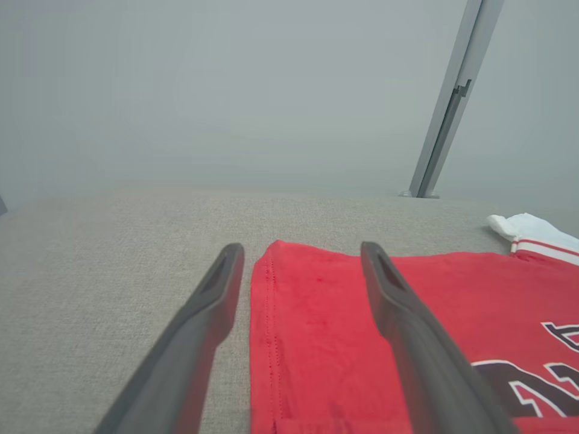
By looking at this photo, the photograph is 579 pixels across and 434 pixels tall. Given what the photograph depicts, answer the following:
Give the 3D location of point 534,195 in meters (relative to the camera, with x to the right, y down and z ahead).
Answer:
(0.656, -0.059, 0.742)

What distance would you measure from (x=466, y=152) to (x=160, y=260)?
0.705m

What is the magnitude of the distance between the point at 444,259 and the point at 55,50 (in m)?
0.695

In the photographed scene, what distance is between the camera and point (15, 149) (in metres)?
0.603

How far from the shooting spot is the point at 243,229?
315 mm

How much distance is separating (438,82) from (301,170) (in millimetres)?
338

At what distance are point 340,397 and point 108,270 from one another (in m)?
0.212

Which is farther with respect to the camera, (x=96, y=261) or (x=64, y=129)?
(x=64, y=129)

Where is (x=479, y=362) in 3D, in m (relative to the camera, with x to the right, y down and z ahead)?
(0.127, 0.098, 0.183)

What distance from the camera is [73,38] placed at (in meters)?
0.521

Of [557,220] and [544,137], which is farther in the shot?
[544,137]

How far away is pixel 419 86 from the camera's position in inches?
23.62

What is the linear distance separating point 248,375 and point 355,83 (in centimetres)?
57.0

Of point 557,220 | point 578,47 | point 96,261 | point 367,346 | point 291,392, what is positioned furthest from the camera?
point 578,47

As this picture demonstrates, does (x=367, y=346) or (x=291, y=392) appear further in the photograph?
(x=367, y=346)

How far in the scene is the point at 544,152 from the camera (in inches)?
26.79

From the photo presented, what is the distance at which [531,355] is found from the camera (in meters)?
0.189

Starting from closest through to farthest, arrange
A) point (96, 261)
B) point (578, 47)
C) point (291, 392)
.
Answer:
point (291, 392) → point (96, 261) → point (578, 47)

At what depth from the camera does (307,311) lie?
219 millimetres

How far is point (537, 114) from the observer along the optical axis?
2.085ft

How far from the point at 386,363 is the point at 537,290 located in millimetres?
168

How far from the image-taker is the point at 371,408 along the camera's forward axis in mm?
161

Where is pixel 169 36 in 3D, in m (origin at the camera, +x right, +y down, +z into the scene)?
(-0.209, -0.316, 0.532)
